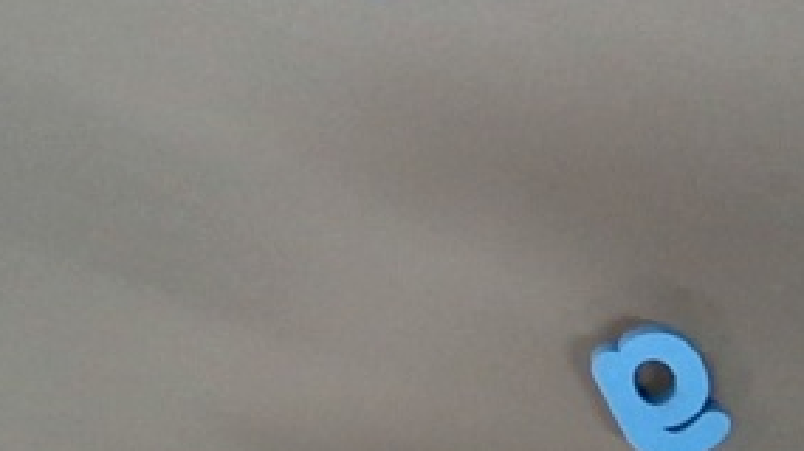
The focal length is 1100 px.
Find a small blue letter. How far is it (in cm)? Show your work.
Location: (675, 429)
Edges: (616, 418), (707, 373)
Size in pixels = sqrt((707 - 616)**2 + (418 - 373)**2) = 102 px
Physical size ~ 2.3 cm
Depth = focal length * physical size / size in pixels = 1100 * 2.3 / 102 = 24.8 cm
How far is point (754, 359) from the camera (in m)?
0.257
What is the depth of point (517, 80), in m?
0.244
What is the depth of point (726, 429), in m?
0.255
